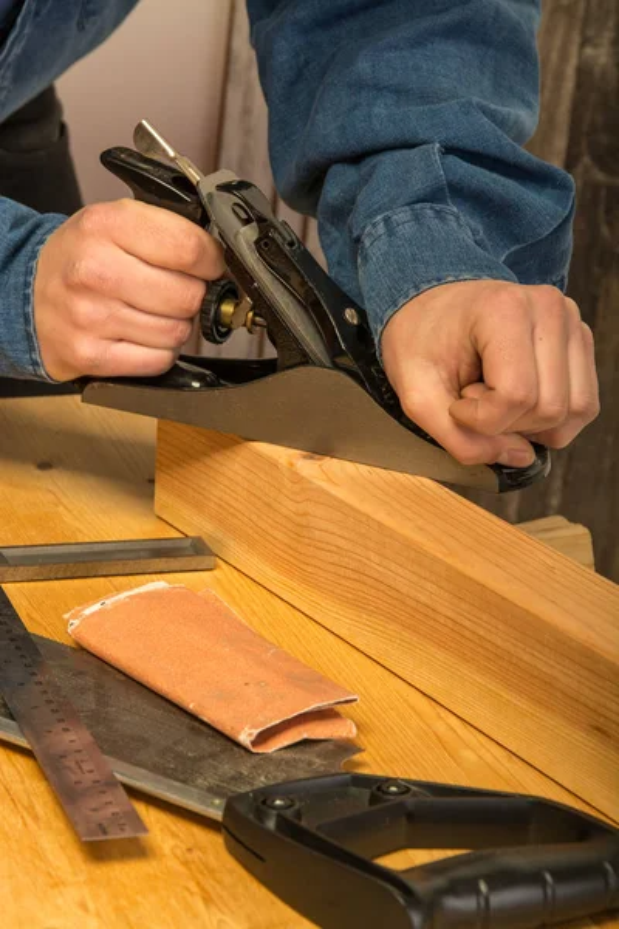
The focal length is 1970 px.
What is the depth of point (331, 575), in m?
0.909
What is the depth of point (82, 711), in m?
0.794
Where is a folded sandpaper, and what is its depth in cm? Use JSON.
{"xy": [212, 666], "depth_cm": 81.8}
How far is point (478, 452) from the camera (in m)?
0.902
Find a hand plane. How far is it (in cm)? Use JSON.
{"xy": [296, 325], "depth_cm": 95.5}
